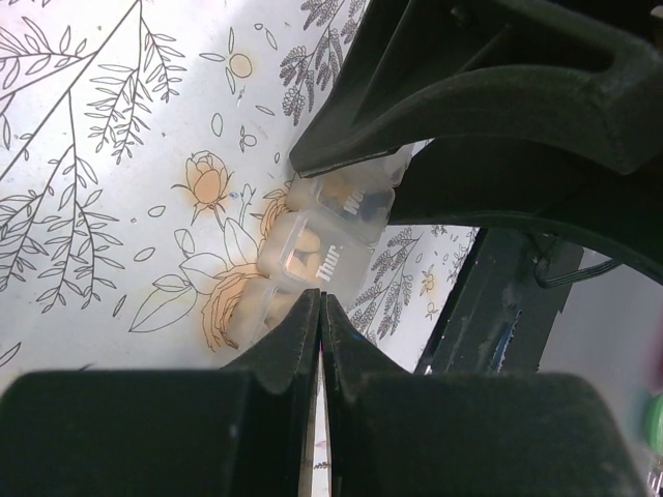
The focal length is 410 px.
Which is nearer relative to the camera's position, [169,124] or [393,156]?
[169,124]

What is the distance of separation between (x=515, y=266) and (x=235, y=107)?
0.225 meters

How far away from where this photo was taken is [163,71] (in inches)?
5.47

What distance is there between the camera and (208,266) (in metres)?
0.153

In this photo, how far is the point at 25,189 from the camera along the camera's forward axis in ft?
0.388

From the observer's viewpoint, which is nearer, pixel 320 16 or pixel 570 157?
pixel 570 157

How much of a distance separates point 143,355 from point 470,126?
0.414 feet

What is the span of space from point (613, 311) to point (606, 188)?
14.41 inches

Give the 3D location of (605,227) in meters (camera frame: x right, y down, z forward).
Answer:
(0.080, -0.007, 0.114)

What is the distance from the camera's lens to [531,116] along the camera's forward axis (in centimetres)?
7.8

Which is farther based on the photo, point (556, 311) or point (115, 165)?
point (556, 311)

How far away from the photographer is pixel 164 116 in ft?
0.459

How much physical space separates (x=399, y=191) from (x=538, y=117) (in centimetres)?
10.1

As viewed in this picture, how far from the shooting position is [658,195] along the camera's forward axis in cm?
10.7

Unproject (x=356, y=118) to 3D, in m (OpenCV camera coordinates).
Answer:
(0.011, -0.044, 0.134)

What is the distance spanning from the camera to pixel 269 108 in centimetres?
16.4

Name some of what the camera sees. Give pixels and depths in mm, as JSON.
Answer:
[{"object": "strip", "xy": [316, 245], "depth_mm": 155}]

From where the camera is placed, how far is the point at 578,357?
36.2 centimetres
